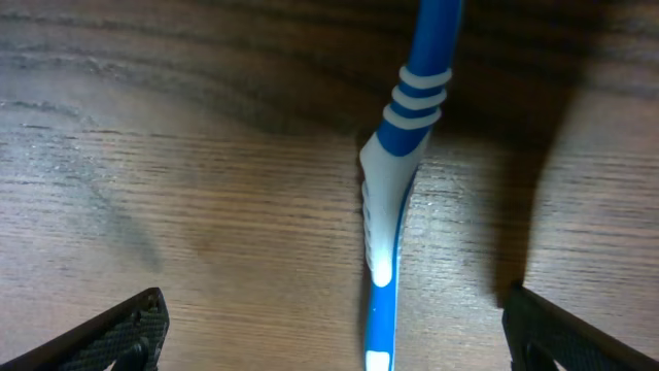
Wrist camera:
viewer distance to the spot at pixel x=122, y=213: 92 mm
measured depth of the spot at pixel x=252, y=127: 74 mm
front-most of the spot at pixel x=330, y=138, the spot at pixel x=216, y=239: the spot at pixel x=330, y=138
